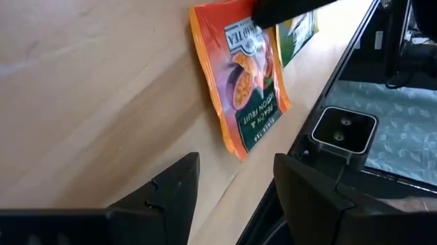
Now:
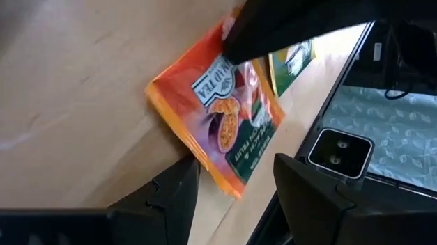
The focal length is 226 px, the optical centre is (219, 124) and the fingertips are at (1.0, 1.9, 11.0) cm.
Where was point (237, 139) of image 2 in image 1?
[249, 102]
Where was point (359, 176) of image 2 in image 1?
[364, 151]
